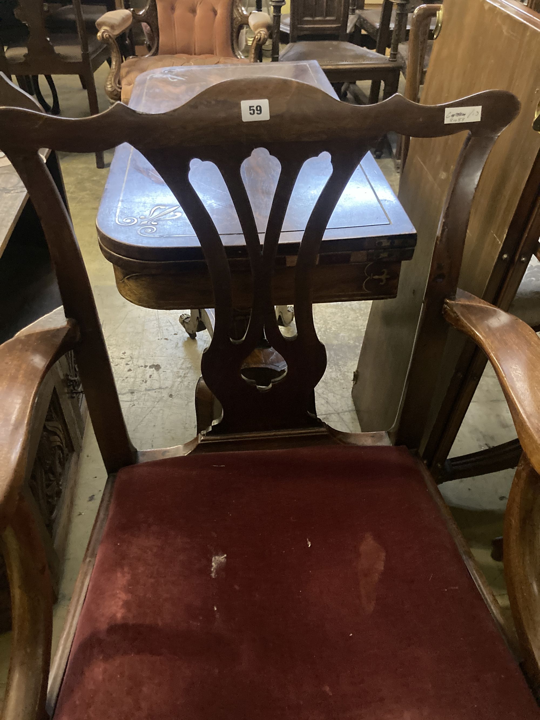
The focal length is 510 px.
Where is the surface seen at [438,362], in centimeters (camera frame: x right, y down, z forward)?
(27, 0, 82)

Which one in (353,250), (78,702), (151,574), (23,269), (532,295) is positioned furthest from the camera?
(23,269)

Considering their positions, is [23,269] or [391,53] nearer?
[23,269]

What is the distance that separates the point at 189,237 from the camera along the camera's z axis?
0.87 metres

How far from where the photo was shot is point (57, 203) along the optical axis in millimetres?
627

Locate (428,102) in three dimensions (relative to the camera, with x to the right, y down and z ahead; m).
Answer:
(0.35, -0.57, 1.13)

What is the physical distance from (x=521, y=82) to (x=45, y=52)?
2810 mm

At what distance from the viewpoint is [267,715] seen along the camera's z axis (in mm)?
567

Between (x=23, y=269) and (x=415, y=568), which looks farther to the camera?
(x=23, y=269)

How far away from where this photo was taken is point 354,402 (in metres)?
1.66

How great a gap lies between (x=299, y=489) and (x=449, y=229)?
0.43m

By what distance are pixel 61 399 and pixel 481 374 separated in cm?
97

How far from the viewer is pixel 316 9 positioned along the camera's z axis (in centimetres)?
299

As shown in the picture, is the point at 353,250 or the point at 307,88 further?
the point at 353,250

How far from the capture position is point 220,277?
71cm

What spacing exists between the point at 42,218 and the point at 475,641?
2.43ft

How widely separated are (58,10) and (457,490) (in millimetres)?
3622

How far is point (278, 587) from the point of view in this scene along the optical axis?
2.22ft

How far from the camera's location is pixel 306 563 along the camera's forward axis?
699 mm

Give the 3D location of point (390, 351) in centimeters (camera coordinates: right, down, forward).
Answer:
(32, -2, 135)

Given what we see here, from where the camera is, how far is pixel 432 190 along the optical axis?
1.12 metres

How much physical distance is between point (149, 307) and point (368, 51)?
258 cm

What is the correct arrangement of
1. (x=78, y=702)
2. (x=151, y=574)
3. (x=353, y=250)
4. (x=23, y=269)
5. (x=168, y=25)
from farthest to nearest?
1. (x=168, y=25)
2. (x=23, y=269)
3. (x=353, y=250)
4. (x=151, y=574)
5. (x=78, y=702)
